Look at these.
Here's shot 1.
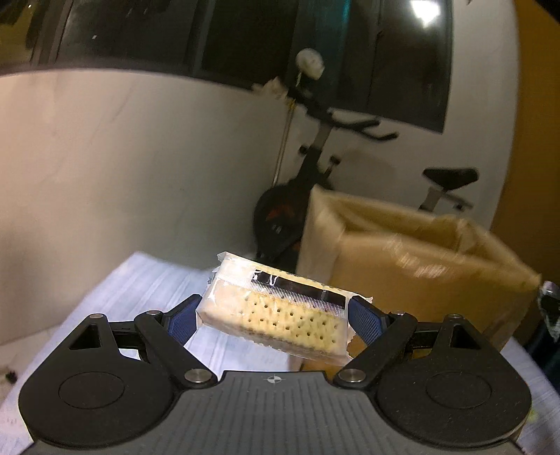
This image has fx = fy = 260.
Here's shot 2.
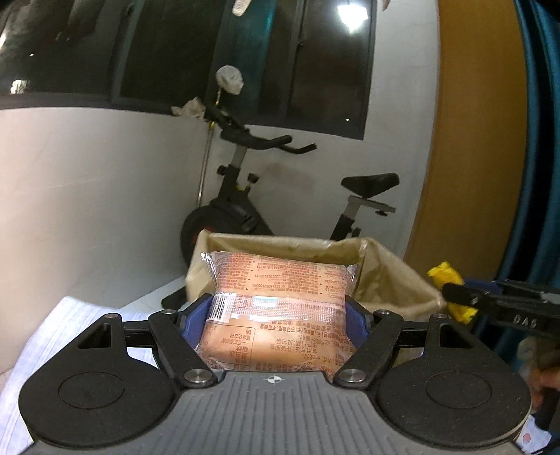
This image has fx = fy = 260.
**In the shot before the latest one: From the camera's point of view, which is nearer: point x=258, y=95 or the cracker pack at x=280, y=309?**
The cracker pack at x=280, y=309.

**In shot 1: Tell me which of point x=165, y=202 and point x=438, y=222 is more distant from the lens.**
Point x=165, y=202.

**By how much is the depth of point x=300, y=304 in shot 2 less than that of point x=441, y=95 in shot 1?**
0.886m.

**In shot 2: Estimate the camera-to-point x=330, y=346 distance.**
0.117m.

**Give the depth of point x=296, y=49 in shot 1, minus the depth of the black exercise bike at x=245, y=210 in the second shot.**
0.205m.

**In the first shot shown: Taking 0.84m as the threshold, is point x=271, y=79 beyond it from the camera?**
Yep.

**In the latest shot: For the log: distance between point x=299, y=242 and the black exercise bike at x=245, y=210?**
0.855m.

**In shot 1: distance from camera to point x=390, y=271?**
0.206m.

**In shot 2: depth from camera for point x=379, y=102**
1.128m.

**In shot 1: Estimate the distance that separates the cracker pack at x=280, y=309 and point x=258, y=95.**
1.419m.

